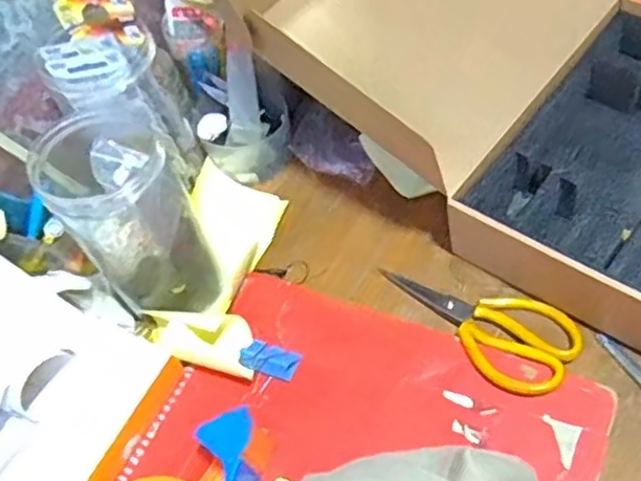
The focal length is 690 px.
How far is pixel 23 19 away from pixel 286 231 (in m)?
0.301

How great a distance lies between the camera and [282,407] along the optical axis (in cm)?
61.3

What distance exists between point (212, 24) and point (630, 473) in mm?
619

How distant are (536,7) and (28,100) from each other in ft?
1.808

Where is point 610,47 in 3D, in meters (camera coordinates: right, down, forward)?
(0.322, -0.214, 0.724)

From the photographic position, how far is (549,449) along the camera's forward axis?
1.792 feet

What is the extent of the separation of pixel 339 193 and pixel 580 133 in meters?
0.266

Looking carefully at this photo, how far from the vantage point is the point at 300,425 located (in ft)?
1.966

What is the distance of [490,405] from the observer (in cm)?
57.7

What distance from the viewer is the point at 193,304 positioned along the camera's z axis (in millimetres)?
687

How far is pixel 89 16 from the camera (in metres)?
0.649

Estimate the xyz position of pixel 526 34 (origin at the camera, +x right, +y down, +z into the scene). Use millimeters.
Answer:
(254, -251, 817)

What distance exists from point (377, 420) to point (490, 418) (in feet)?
0.323

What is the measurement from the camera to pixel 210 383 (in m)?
0.642

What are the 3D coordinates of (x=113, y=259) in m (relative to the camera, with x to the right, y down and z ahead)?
(-0.169, 0.018, 0.629)

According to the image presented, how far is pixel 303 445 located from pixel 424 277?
201mm

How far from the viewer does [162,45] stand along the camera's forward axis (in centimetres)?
78.6

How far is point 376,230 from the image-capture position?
2.392ft
